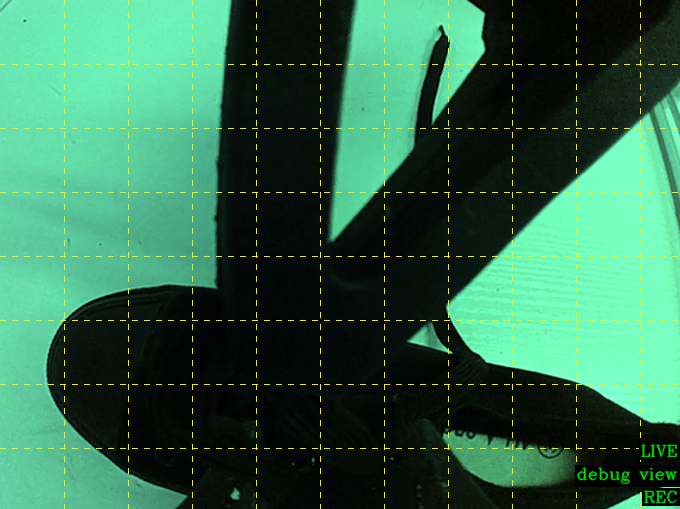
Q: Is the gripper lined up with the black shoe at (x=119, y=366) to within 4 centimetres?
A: nope
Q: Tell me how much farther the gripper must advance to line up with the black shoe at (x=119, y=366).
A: I'd say 3.7 centimetres.
